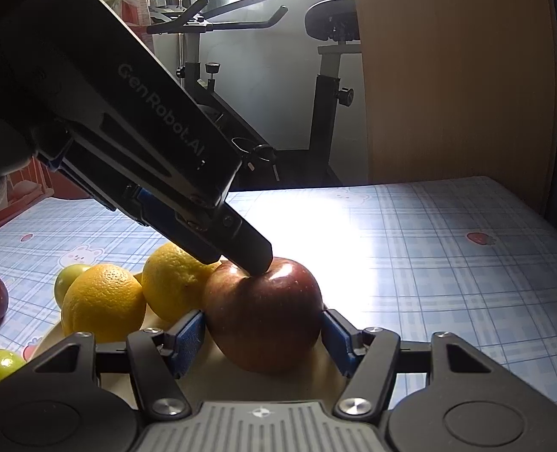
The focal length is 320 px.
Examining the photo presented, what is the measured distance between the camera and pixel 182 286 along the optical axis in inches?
7.05

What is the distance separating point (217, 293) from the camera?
0.130 metres

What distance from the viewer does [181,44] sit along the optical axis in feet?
4.505

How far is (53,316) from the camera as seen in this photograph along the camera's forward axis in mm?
227

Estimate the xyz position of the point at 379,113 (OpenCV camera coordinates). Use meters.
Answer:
(0.165, -0.182, 0.477)

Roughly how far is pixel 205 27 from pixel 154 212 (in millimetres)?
1146

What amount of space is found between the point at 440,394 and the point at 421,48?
481 millimetres

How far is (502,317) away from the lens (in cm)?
17.9

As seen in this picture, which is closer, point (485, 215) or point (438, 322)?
point (438, 322)

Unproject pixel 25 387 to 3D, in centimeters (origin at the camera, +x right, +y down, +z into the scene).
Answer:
(-5.6, 3.6, 4.8)

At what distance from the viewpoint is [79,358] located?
0.066 metres

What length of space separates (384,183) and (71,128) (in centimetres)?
50.9

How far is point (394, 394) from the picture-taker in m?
0.145

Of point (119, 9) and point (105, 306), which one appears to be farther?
point (119, 9)

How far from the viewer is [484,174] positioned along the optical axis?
0.415 metres

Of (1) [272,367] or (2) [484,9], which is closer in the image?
(1) [272,367]

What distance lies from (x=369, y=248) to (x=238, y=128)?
2.972ft

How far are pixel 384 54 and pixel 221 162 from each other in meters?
0.445

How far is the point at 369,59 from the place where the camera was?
44.4cm

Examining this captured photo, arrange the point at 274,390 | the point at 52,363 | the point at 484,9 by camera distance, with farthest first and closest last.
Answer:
the point at 484,9 > the point at 274,390 > the point at 52,363

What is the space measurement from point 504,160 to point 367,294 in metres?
0.351

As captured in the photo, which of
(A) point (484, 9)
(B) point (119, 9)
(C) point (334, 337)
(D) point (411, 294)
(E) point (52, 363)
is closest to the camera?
(E) point (52, 363)

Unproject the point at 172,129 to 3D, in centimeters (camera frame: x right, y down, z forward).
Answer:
(-3.1, -2.9, 8.8)
